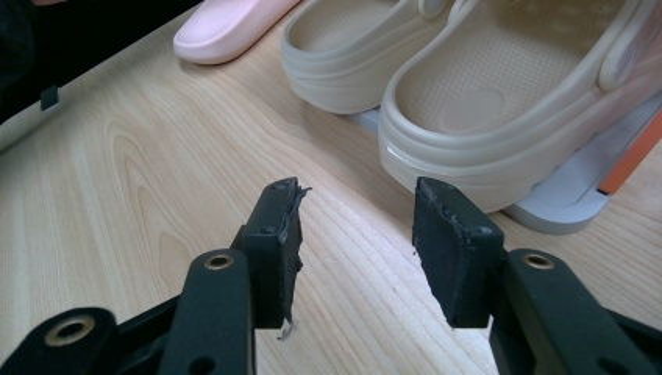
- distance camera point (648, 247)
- 16.2 centimeters
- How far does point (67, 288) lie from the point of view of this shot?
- 23.9 centimeters
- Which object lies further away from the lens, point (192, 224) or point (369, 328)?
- point (192, 224)
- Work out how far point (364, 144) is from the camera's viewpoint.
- 24.4 centimeters
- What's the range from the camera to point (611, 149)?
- 18.3 centimeters
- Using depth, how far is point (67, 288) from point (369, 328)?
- 21.6 centimeters
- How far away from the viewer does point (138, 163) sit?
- 29.8 centimeters
